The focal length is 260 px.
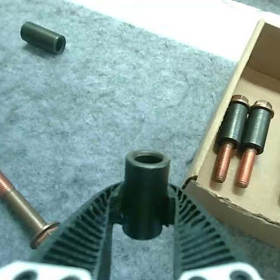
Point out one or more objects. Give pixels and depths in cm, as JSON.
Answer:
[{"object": "cardboard box", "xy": [268, 44], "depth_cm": 22.0}]

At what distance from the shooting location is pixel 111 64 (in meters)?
0.244

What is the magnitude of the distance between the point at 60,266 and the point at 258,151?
0.545 ft

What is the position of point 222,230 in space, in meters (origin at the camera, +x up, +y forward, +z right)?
(-0.031, 0.089, 0.028)

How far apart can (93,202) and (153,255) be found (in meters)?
0.088

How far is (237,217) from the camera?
155mm

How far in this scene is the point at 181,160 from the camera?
20.4 centimetres

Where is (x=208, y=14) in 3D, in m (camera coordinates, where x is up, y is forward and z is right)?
(0.137, 0.284, 0.075)

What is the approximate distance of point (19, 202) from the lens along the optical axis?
0.178m

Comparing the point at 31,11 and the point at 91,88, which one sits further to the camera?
the point at 31,11

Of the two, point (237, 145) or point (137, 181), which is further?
point (237, 145)

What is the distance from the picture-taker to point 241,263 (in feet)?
0.246

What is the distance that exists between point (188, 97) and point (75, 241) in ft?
0.568

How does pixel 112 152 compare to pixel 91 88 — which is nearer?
pixel 112 152

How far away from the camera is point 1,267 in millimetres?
166

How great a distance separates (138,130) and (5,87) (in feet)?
0.378

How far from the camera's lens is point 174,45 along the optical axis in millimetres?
260

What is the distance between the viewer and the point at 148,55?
0.825ft
